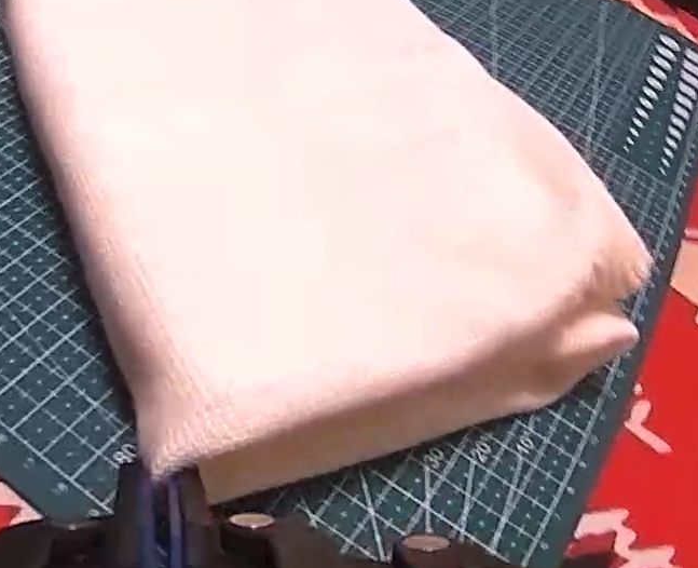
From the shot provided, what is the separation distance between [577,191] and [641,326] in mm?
70

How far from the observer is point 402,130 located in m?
0.228

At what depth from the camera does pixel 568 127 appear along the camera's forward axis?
0.342m

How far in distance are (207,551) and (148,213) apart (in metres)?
0.103

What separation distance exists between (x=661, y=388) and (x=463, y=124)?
4.25 inches

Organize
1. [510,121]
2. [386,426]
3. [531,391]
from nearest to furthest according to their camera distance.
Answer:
[386,426] < [531,391] < [510,121]

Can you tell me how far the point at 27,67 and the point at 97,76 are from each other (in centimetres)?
2.6

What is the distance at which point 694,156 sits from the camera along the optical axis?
35.8 centimetres

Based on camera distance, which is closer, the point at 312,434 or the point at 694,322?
the point at 312,434

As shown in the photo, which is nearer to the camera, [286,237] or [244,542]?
[244,542]

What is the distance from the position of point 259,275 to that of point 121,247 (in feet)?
0.107

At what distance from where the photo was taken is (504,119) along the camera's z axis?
239 millimetres

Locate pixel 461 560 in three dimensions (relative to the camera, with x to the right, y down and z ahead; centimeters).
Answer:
(1.4, 3.2, 8.9)

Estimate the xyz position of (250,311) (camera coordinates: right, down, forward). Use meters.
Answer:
(-0.021, 0.006, 0.172)

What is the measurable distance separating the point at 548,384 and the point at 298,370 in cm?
8.5

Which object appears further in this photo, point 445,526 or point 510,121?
point 510,121

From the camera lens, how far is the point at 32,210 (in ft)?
0.756

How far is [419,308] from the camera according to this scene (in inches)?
7.29

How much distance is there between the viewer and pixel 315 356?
0.553 feet

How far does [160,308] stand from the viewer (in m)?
0.167

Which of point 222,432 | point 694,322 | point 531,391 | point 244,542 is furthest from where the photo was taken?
point 694,322

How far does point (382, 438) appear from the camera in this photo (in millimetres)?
187

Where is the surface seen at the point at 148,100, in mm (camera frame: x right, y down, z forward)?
(-54, -51, 214)
